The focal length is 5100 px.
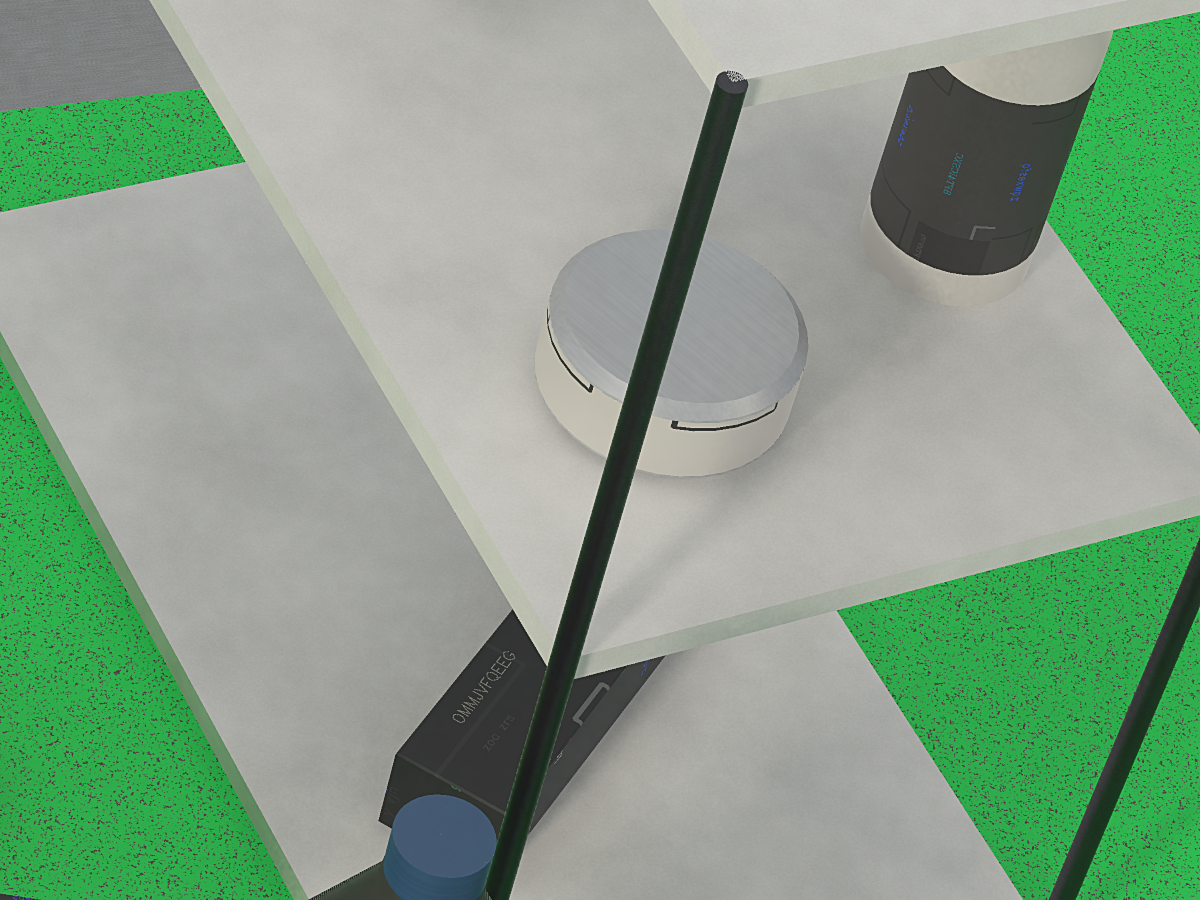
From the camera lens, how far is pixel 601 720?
186.3 cm

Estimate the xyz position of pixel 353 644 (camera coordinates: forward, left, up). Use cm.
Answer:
(189.0, 9.1, -7.2)

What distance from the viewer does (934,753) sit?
75.75 inches

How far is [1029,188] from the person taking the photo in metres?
1.680

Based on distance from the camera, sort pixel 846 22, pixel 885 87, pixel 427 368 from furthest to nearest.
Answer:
pixel 885 87, pixel 427 368, pixel 846 22

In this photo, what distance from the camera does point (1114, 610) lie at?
78.46 inches

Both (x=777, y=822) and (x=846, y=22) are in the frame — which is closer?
(x=846, y=22)

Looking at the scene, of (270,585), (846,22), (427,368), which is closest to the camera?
(846,22)

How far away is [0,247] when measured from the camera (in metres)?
1.994

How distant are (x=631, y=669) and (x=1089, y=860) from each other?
18.2cm

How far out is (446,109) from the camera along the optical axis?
1.733 metres

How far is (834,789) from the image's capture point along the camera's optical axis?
188.7 centimetres

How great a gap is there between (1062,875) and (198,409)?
383 millimetres

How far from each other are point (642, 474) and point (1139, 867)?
0.362m

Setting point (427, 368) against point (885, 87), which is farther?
point (885, 87)

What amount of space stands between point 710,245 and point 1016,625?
36.6 centimetres

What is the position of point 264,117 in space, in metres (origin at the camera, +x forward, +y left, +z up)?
(1.713, 0.113, 0.112)

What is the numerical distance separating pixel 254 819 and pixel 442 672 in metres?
0.099

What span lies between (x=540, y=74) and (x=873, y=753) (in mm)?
310

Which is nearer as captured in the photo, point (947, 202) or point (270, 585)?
point (947, 202)

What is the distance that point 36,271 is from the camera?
1.989 meters

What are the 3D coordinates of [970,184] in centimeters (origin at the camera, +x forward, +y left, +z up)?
(167.5, -12.2, 8.7)

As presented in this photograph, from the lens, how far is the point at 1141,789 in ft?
6.338
